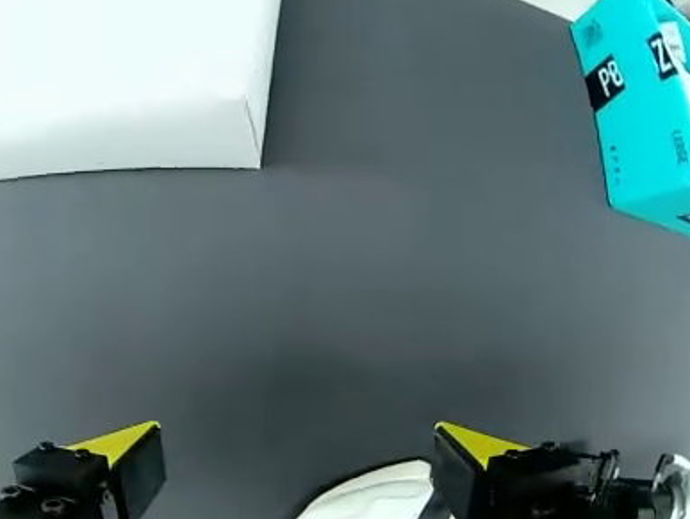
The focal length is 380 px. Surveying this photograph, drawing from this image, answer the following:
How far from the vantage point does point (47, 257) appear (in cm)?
28.8

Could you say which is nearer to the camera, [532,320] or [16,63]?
[16,63]

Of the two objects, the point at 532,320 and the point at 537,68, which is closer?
the point at 532,320

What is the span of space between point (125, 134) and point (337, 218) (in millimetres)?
189

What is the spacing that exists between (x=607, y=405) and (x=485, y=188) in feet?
1.014

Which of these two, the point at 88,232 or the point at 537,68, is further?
the point at 537,68

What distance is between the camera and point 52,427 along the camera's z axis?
271 mm

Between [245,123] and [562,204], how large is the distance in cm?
33.9

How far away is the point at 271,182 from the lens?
1.069 feet

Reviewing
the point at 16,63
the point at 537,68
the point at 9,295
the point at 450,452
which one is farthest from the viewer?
the point at 537,68

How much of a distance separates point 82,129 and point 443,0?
0.417 meters

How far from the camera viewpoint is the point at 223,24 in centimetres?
18.8

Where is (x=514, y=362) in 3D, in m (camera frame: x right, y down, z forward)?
(0.173, 0.100, 0.344)

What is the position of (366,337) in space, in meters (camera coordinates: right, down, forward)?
(0.019, 0.068, 0.325)

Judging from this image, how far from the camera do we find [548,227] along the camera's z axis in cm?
36.2

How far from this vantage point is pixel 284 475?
303 mm

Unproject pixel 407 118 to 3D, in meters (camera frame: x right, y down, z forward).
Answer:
(0.063, -0.138, 0.350)

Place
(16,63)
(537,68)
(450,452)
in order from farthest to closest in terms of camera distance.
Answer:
(537,68) > (16,63) > (450,452)

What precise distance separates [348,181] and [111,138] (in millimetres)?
204

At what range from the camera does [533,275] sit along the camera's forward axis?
0.355 meters

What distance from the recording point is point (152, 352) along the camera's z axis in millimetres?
297

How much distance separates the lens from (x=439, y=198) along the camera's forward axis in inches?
13.63

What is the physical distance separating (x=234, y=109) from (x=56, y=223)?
9.51 inches
